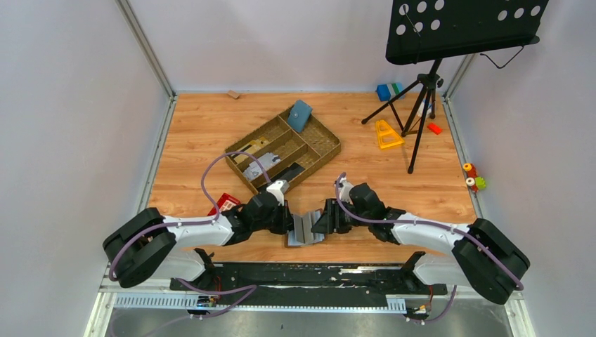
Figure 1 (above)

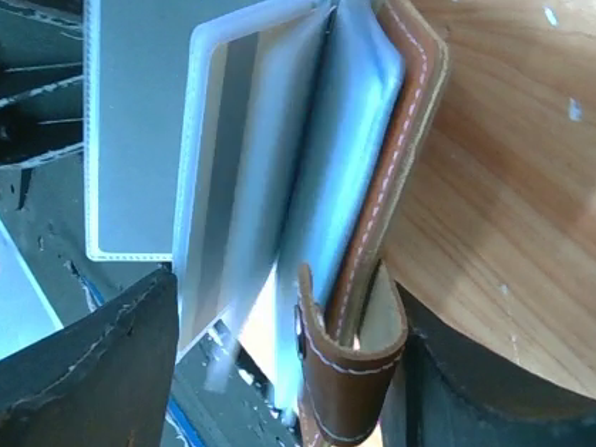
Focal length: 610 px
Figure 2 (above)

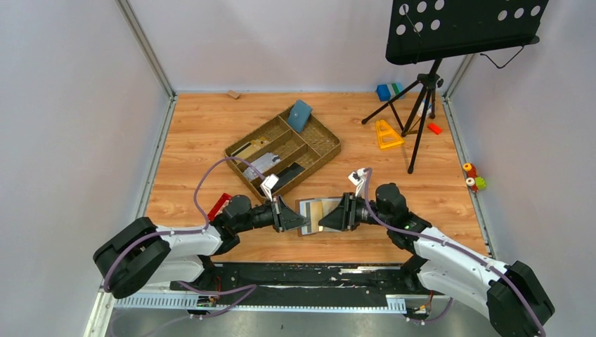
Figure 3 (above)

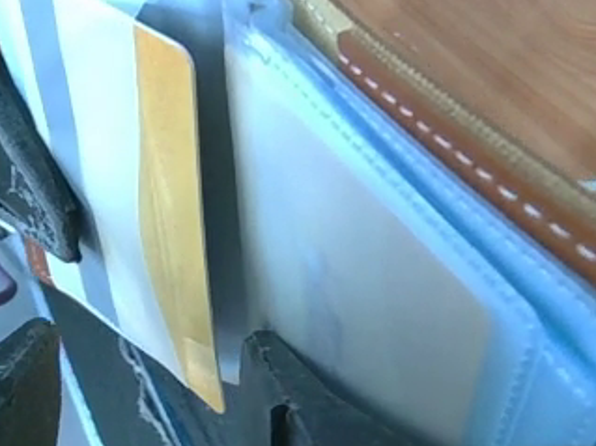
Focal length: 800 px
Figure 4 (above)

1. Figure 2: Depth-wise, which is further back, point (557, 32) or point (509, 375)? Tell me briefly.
Point (557, 32), by depth.
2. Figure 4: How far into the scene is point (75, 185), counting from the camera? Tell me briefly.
I'd estimate 6.2 inches.
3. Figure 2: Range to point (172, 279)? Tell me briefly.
Roughly 5.6 inches from the viewpoint.
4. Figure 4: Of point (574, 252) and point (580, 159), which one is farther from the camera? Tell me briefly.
Probably point (580, 159).
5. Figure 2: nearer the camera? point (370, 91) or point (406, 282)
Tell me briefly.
The nearer one is point (370, 91).
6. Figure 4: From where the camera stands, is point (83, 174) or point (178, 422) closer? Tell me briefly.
Point (83, 174) is in front.
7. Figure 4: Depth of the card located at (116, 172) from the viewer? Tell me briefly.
Somewhere near 5.5 inches.
